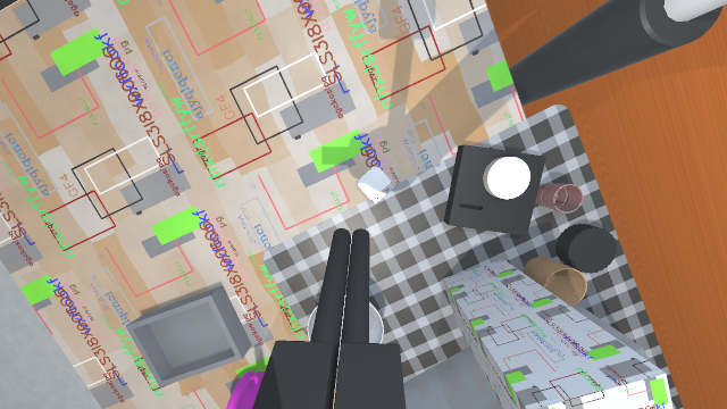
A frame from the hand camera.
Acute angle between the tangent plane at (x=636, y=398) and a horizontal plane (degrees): 0°
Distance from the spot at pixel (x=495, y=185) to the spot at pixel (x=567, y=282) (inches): 6 in
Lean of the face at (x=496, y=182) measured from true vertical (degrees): 90°
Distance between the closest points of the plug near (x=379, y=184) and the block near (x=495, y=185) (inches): 3 in
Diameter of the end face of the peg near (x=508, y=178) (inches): 2 in
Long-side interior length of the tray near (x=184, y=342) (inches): 4 in
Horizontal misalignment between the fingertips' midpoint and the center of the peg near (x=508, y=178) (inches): 7 in
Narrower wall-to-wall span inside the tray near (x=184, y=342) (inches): 3 in
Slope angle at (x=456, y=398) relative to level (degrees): 90°
